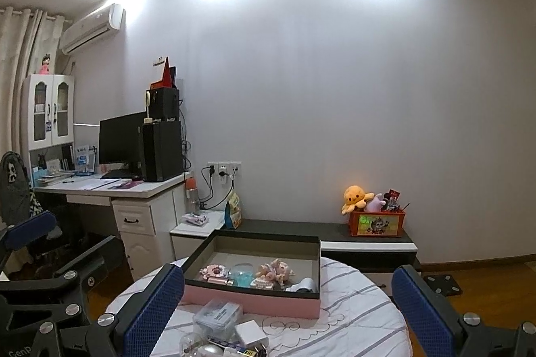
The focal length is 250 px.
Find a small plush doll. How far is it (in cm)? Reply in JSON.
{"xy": [355, 198], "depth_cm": 141.6}
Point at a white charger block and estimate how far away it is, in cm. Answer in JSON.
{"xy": [251, 336], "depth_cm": 33.8}
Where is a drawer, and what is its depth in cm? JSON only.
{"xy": [133, 219], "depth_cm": 120.7}
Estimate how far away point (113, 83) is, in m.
1.568
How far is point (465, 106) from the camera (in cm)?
132.0
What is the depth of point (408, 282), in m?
0.093
